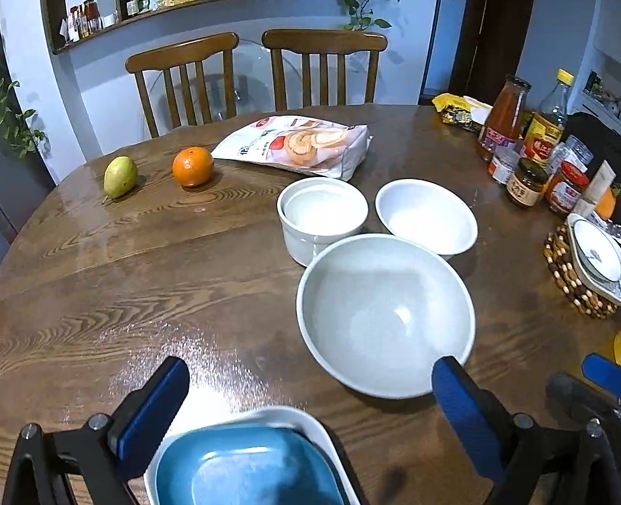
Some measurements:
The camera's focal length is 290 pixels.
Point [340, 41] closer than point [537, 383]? No.
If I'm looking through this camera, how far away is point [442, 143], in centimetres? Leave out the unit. 50.1
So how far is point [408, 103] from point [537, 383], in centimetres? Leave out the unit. 164.6
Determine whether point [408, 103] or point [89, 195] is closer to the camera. point [89, 195]
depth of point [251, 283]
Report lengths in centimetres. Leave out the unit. 28.8
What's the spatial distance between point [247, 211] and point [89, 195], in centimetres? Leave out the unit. 31.9
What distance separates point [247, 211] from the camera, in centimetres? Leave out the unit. 35.7
